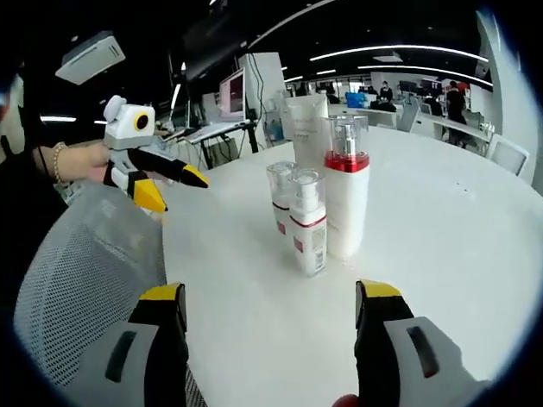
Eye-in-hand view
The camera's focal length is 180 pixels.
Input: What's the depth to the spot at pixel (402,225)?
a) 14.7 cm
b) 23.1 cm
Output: b
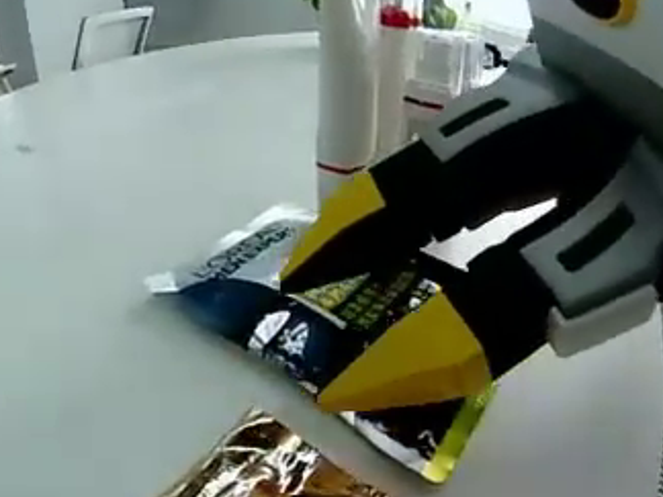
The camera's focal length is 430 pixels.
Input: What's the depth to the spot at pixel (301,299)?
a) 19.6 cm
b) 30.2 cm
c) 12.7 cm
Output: a
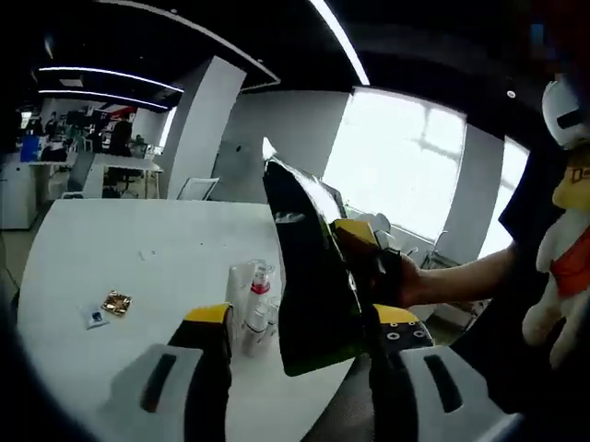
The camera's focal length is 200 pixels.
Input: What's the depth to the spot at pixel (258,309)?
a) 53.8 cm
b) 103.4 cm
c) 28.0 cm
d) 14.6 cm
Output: c
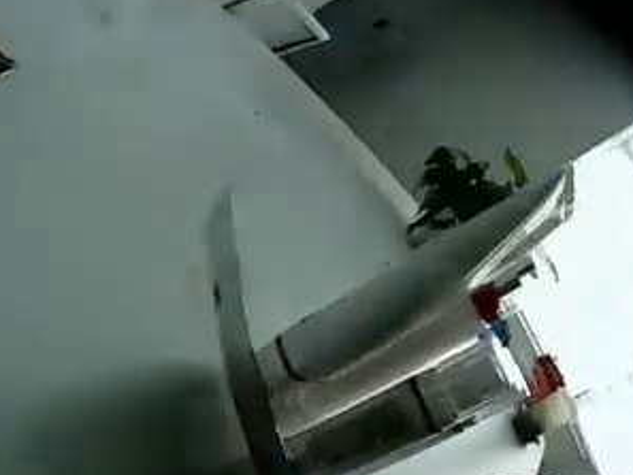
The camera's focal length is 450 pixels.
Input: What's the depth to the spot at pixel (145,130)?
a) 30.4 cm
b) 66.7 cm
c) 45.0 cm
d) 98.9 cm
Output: a
